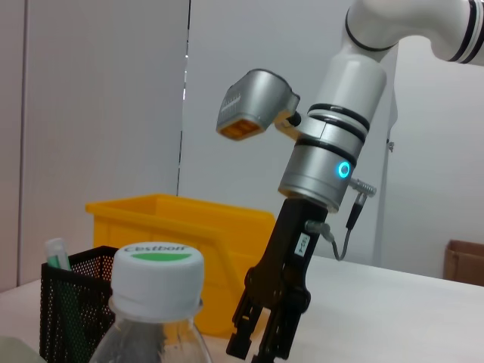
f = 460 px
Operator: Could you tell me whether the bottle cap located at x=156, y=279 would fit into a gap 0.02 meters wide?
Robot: nope
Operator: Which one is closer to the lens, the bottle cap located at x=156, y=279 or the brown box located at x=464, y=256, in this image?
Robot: The nearer one is the bottle cap.
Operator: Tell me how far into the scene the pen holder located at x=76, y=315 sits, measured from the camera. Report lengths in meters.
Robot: 0.342 meters, roughly.
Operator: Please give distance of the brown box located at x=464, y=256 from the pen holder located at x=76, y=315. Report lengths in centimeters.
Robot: It comes to 210.7 centimeters.
